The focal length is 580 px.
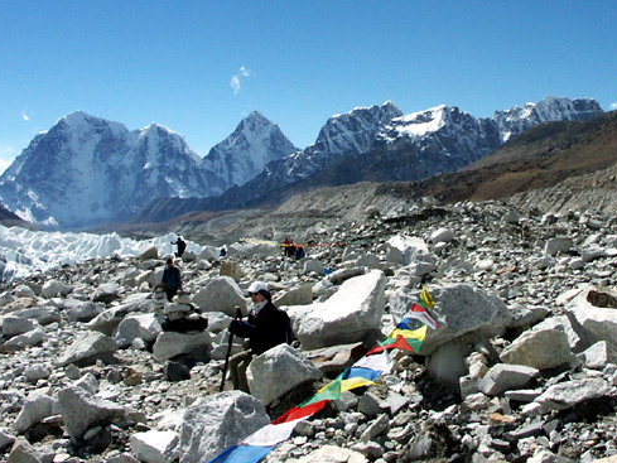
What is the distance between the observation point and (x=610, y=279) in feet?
29.0

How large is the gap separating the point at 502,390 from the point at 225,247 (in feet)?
63.2

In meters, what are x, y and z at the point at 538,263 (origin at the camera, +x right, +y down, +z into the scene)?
(4.35, 0.60, 10.67)

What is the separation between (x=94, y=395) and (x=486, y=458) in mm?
4891

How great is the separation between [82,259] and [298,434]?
20.9m

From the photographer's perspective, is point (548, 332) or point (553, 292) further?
point (553, 292)

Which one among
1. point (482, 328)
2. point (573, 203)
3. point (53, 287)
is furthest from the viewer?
point (573, 203)

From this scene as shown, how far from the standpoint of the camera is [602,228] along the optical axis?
1404 cm

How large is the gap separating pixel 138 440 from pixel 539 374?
3.85m

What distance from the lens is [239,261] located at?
1895 cm

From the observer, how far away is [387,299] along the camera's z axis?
1007 centimetres

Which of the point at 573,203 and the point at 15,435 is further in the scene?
the point at 573,203

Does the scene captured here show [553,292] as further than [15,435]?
Yes

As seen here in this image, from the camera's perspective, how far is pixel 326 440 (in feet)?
18.1

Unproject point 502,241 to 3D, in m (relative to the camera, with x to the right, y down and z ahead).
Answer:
(4.86, 0.25, 14.11)

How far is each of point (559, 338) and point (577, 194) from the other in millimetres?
38624

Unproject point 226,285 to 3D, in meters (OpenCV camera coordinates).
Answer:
(-1.53, 1.01, 11.26)

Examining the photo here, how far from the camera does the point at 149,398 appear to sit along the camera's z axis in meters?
7.72

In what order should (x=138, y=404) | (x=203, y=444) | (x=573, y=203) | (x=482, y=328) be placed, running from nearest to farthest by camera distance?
(x=203, y=444) < (x=482, y=328) < (x=138, y=404) < (x=573, y=203)

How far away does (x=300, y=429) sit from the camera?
5.74 m

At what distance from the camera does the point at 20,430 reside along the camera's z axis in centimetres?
666

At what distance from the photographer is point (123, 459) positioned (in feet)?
18.5

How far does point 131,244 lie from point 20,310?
16.8 metres
